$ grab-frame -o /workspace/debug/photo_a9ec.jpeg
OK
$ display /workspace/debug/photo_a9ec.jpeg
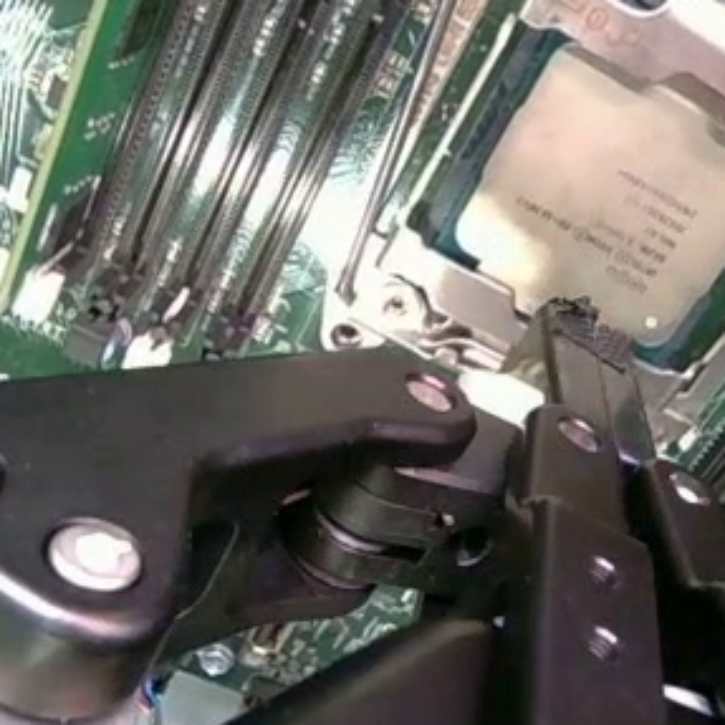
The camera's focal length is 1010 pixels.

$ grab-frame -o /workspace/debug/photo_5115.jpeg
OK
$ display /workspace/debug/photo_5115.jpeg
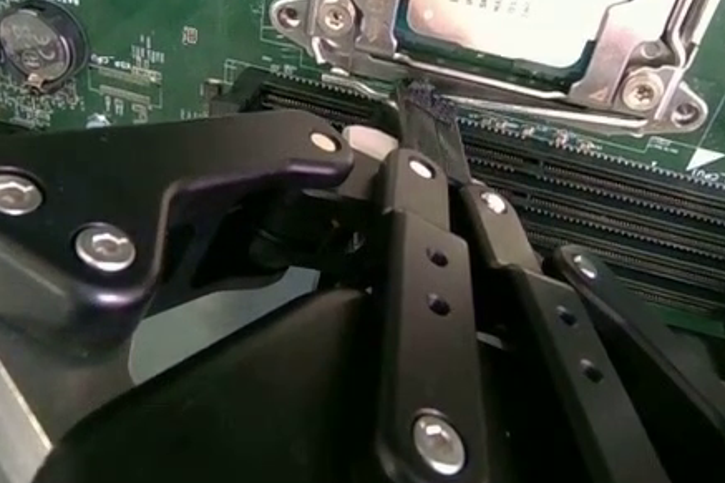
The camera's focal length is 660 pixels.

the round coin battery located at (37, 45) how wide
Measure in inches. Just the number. 0.9
